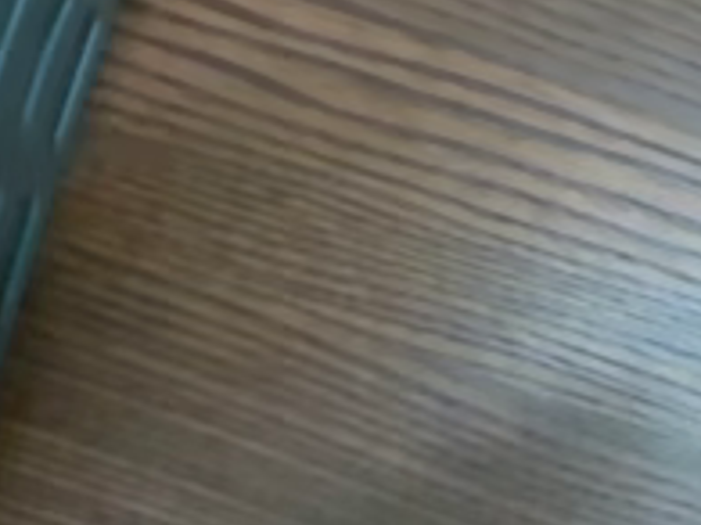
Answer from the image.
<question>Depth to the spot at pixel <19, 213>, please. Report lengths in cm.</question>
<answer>Estimated at 25.9 cm.</answer>
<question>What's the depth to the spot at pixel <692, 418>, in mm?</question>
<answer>I'd estimate 272 mm.</answer>
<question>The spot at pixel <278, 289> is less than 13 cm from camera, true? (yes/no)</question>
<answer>no</answer>
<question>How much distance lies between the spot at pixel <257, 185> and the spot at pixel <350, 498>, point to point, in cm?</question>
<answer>7.7 cm</answer>
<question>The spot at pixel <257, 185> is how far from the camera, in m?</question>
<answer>I'd say 0.290 m.</answer>
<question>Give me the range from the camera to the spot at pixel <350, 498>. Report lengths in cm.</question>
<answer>The depth is 28.3 cm.</answer>
